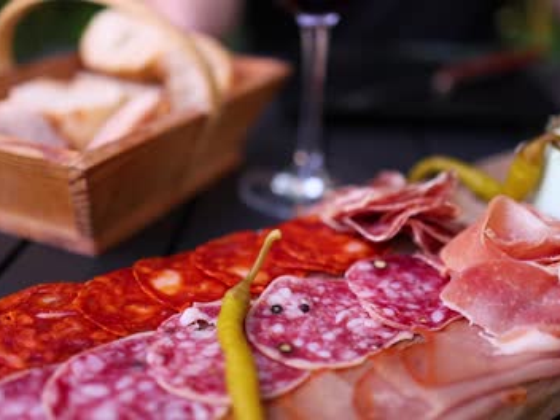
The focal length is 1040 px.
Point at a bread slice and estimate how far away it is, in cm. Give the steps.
Pixel: (158, 58)
Endpoints: (86, 29), (228, 83)
Size in the image = sqrt((228 - 86)**2 + (83 - 29)**2) = 152 px
True size ~ 10.1 cm
Depth = focal length * true size / size in the image = 1040 * 10.1 / 152 = 69.1 cm
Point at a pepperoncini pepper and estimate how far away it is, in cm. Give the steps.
Pixel: (486, 182)
Endpoints: (408, 177), (543, 166)
Size in the image = sqrt((543 - 408)**2 + (177 - 166)**2) = 135 px
True size ~ 7.6 cm
Depth = focal length * true size / size in the image = 1040 * 7.6 / 135 = 58.5 cm
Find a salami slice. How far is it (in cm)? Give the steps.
Pixel: (206, 360)
Endpoints: (153, 344), (295, 387)
Size in the image = sqrt((295 - 153)**2 + (387 - 344)**2) = 148 px
True size ~ 6.6 cm
Depth = focal length * true size / size in the image = 1040 * 6.6 / 148 = 46.4 cm
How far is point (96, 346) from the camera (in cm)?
47.2
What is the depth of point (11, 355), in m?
0.461
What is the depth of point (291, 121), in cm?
85.3
